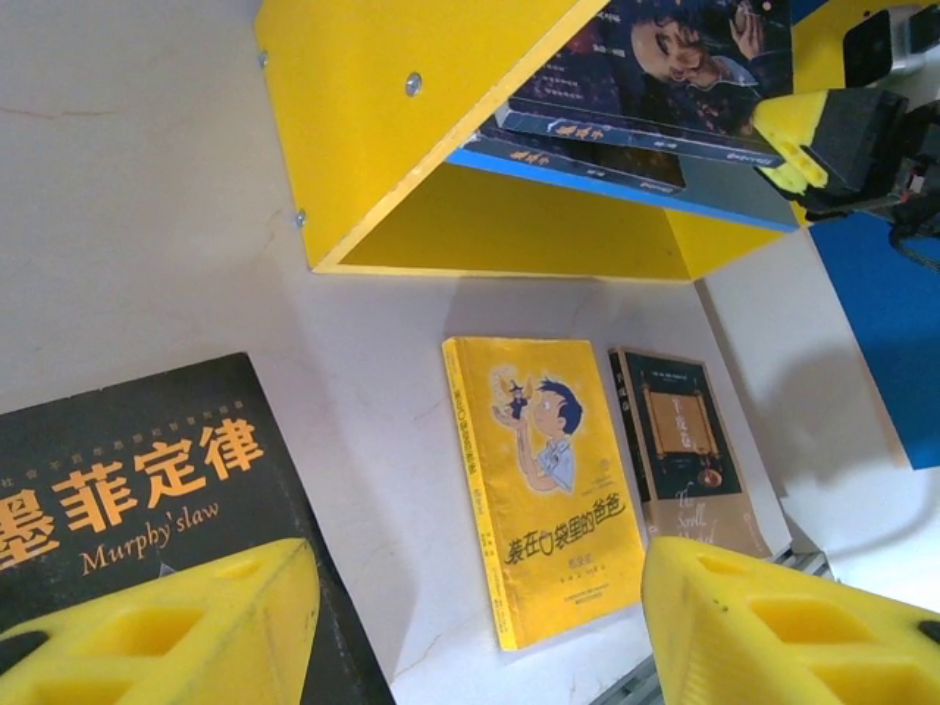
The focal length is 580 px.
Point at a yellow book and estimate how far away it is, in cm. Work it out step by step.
Position in the image: (552, 507)
Edges: (521, 339), (576, 625)
Size in the image = √((576 - 521)² + (625 - 339)²) = 291 px
Real size ≈ 20.8 cm
Distance = focal length × real size / size in the image = 580 × 20.8 / 291 = 41.5 cm
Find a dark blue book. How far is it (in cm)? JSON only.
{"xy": [632, 168], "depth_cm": 36.9}
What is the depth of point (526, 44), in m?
0.231
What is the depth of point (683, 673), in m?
0.077
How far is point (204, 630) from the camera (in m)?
0.064
